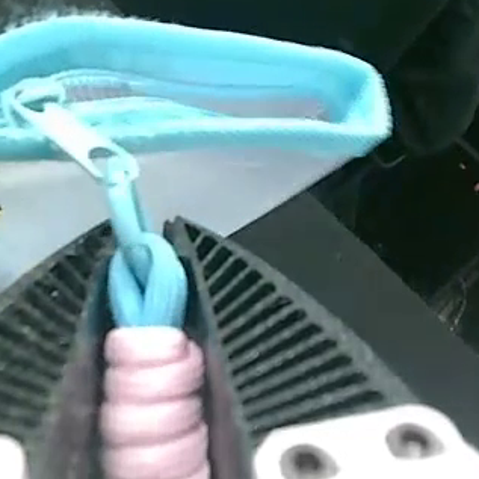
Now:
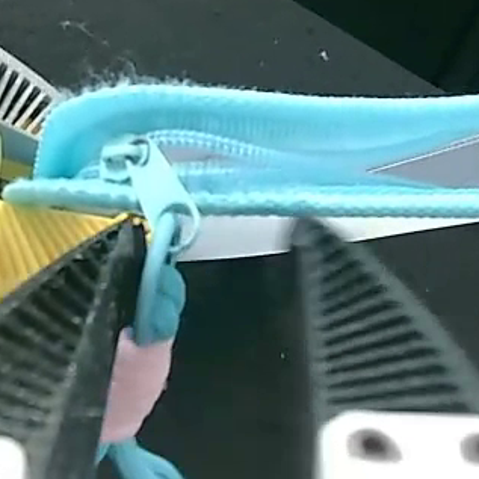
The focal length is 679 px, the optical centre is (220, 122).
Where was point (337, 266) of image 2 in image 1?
on the gripper
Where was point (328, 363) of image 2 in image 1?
on the gripper
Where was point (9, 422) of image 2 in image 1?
on the gripper
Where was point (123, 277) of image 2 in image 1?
on the gripper
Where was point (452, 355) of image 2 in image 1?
on the gripper
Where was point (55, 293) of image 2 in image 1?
on the gripper
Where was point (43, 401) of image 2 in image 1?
on the gripper
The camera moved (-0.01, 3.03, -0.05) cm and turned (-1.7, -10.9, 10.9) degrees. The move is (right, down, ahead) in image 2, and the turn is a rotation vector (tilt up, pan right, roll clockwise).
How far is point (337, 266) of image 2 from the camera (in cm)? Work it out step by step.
In image 1: it moves with the camera, so can't triangulate
Estimated depth ≈ 10.9 cm
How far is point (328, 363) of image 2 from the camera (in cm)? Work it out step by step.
In image 1: it moves with the camera, so can't triangulate
Estimated depth ≈ 8.9 cm
